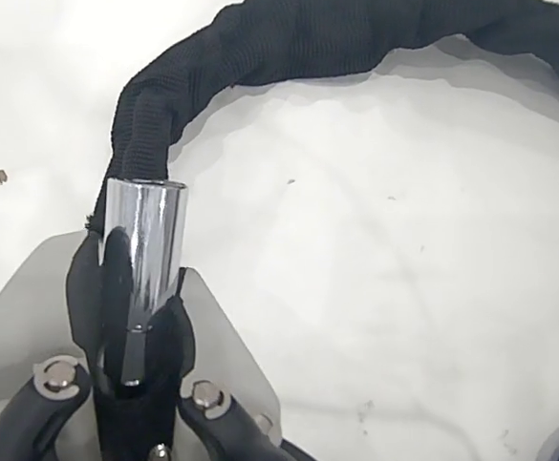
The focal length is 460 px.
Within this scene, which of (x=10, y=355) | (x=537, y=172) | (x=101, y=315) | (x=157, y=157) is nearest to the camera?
(x=10, y=355)

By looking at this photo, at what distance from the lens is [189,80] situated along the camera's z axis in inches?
5.42

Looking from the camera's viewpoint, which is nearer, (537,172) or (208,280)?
(208,280)

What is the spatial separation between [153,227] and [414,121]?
9.9 cm

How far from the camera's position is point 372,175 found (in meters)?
0.159

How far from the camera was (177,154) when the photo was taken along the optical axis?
14.7cm

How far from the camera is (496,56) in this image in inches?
7.08

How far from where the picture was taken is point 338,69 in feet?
0.532

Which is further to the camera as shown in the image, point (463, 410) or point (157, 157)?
point (463, 410)

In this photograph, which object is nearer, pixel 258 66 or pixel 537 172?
pixel 258 66

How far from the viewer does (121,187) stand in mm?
107

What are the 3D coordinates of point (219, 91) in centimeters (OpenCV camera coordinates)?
(-1.9, -4.3, 14.7)

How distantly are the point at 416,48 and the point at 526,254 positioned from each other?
0.072 m

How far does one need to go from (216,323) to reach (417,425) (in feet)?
0.236

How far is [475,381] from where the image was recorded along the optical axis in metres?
0.147

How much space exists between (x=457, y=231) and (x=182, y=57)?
99 millimetres

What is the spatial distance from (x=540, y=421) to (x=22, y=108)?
0.610 feet

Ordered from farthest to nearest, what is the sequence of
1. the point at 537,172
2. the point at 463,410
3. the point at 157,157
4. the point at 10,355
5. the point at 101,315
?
the point at 537,172
the point at 463,410
the point at 157,157
the point at 101,315
the point at 10,355

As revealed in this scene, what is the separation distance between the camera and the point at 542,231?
16.5 cm

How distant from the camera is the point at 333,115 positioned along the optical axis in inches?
6.37

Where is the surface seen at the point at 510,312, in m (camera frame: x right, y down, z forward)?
(0.067, 0.025, 0.155)

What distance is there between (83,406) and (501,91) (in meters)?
0.165

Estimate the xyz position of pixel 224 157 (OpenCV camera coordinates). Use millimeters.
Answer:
(-17, -23, 150)
